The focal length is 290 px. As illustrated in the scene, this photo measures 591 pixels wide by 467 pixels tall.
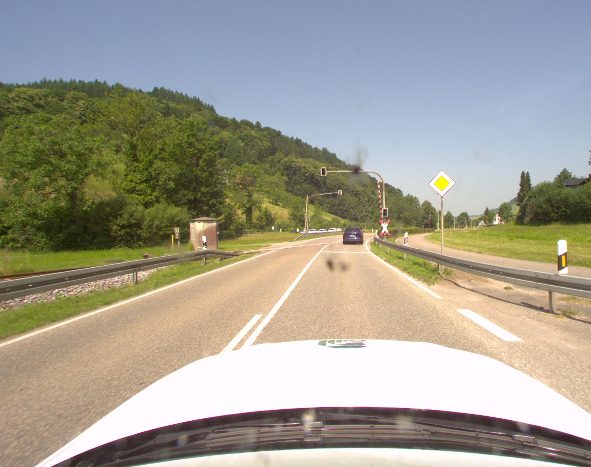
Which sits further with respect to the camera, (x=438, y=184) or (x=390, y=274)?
(x=390, y=274)

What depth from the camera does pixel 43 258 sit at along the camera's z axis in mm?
23445

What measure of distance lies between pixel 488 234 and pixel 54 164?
39.0m

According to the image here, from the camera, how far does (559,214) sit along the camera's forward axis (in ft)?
215

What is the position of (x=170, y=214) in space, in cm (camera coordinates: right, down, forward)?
(-1260, -197, 3296)

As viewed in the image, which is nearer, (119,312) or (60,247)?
(119,312)

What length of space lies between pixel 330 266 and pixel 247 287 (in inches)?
180

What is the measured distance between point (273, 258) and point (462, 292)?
34.1 feet

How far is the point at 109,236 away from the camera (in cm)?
3345

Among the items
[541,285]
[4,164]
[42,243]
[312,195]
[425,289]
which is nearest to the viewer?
[541,285]

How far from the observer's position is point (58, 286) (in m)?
6.41

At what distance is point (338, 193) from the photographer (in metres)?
38.6

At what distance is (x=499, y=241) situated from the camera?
55.1 ft

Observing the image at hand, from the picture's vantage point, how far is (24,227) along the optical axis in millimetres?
30580

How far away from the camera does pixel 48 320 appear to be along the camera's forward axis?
552 cm

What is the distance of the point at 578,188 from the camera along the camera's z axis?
62.8m

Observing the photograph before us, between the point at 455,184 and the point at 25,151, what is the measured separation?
31.9 m

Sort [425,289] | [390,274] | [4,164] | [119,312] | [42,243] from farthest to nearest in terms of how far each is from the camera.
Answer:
1. [42,243]
2. [4,164]
3. [390,274]
4. [425,289]
5. [119,312]

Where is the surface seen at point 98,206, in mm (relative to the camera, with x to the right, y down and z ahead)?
(-19655, -2810, 33341)

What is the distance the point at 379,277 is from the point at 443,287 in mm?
2145

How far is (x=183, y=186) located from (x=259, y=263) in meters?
35.7

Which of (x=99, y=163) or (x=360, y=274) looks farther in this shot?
(x=99, y=163)

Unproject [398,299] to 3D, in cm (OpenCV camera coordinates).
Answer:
(227, 141, 615)
